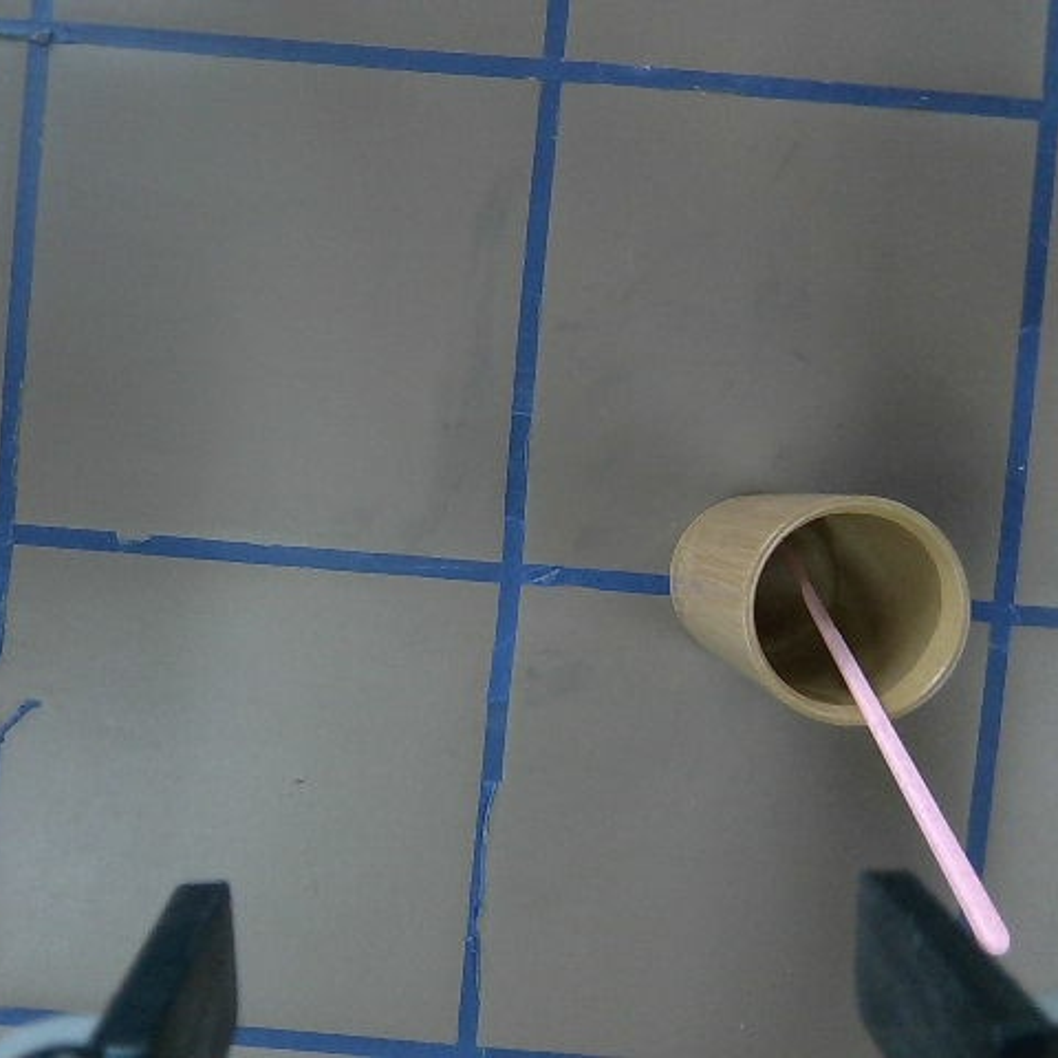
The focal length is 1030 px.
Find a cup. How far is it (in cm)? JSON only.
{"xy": [887, 574], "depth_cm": 41.8}
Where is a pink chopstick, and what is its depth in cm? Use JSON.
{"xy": [979, 913], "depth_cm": 29.3}
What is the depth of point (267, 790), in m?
0.50
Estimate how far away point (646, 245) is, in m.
0.48
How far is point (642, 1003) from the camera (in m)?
0.50
